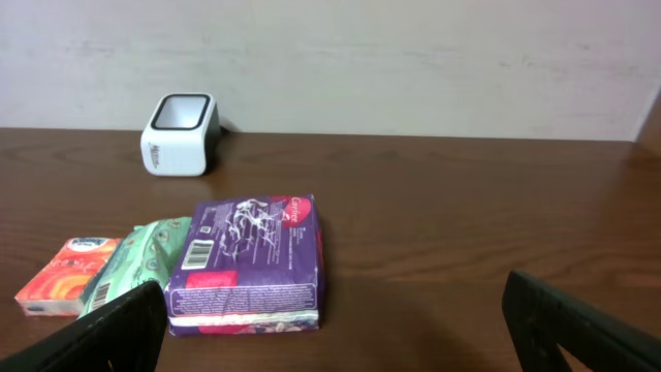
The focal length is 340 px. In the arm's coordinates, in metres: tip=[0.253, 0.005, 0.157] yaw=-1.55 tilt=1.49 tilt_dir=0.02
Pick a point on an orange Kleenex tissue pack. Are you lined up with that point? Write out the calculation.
Orange Kleenex tissue pack: pixel (54, 295)
Going straight down, the gripper lands: below the image
Offset right in the image ≈ -0.220 m
Offset up in the image ≈ 0.121 m
Image right, in the arm's axes = (cos(yaw), sin(yaw)) = (cos(-1.55), sin(-1.55)) = (0.021, -1.000)
Image up, in the arm's axes = (-sin(yaw), cos(yaw)) = (1.000, 0.021)
Move = offset right × image right + offset up × image up = -0.220 × (0.021, -1.000) + 0.121 × (1.000, 0.021) = (0.116, 0.223) m
New position = tip + move = (0.253, 0.005) + (0.116, 0.223) = (0.369, 0.228) m
Length of the move = √(0.116² + 0.223²) = 0.251 m
Lined up (within 0.02 m)? 0.251 ≥ 0.02, so no
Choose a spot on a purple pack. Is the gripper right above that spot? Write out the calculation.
Purple pack: pixel (244, 288)
Going straight down, the gripper lands: below the image
Offset right in the image ≈ -0.061 m
Offset up in the image ≈ 0.108 m
Image right, in the arm's axes = (cos(yaw), sin(yaw)) = (cos(-1.55), sin(-1.55)) = (0.021, -1.000)
Image up, in the arm's axes = (-sin(yaw), cos(yaw)) = (1.000, 0.021)
Move = offset right × image right + offset up × image up = -0.061 × (0.021, -1.000) + 0.108 × (1.000, 0.021) = (0.107, 0.063) m
New position = tip + move = (0.253, 0.005) + (0.107, 0.063) = (0.360, 0.068) m
Length of the move = √(0.107² + 0.063²) = 0.124 m
Lined up (within 0.02 m)? 0.124 ≥ 0.02, so no
